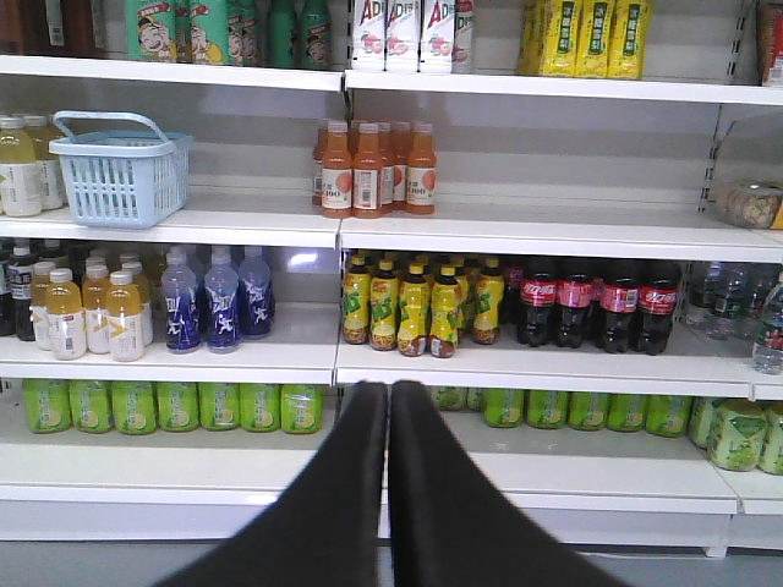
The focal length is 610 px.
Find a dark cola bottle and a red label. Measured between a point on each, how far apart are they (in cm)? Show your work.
Dark cola bottle: pixel (540, 281), depth ≈ 135.8 cm
Red label: pixel (658, 302), depth ≈ 134.2 cm
Offset in the image plane ≈ 25.9 cm
Depth offset = 135.8 − 134.2 = 1.6 cm
Straight-line distance = √(offset in the image plane² + depth offset²) = √(25.9² + 1.6²) = 25.9 cm
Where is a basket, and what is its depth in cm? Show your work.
Pixel: (124, 176)
Edge pixels: (61, 166), (187, 174)
Size in pixels = √((187 − 61)² + (174 − 166)²) = 126 px
Actual size ≈ 24.5 cm
Distance from the camera = focal length × actual size / size in pixels = 610 × 24.5 / 126 = 118.6 cm
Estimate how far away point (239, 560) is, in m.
0.062
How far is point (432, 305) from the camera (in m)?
1.308
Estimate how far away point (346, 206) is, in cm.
127.9
